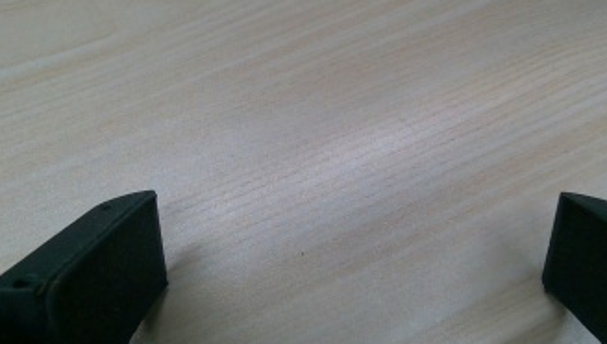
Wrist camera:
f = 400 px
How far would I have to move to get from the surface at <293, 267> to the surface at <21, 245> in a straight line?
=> approximately 0.072 metres
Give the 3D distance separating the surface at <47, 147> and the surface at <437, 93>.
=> approximately 0.119 metres
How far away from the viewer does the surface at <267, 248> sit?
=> approximately 0.104 metres
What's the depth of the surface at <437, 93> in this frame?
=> approximately 0.125 metres
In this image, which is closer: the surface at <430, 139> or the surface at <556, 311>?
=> the surface at <556, 311>
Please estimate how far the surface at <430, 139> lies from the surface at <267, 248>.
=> approximately 0.056 metres
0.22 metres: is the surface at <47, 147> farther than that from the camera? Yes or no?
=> no
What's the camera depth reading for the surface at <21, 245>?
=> approximately 0.107 metres
